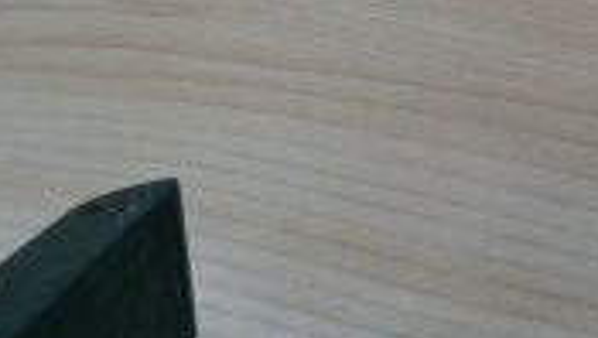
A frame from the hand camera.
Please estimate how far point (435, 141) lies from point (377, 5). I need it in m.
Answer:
0.051 metres
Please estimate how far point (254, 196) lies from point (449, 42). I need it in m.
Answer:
0.063 metres
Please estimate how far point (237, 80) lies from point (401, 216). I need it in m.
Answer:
0.059 metres
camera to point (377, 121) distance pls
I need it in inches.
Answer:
6.9 inches
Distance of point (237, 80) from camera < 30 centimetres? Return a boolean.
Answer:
true
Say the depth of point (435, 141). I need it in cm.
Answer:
16.8 centimetres
